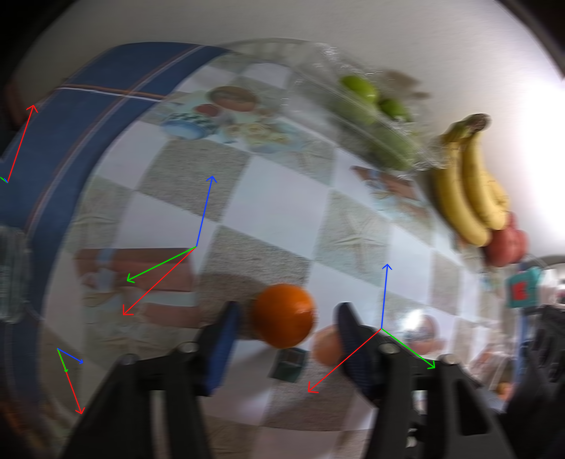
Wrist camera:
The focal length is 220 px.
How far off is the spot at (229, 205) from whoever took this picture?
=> Approx. 0.137 m.
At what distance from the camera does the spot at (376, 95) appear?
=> Approx. 0.203 m.
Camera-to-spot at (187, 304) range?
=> Approx. 0.117 m.
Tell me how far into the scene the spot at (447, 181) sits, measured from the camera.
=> Approx. 0.188 m.
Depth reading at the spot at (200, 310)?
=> Approx. 0.119 m.
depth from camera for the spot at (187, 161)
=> Approx. 0.135 m.
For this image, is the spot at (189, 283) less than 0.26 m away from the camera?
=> Yes.
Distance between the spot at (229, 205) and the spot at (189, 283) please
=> Approx. 0.056 m.
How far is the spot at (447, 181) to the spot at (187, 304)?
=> Approx. 0.276 m.
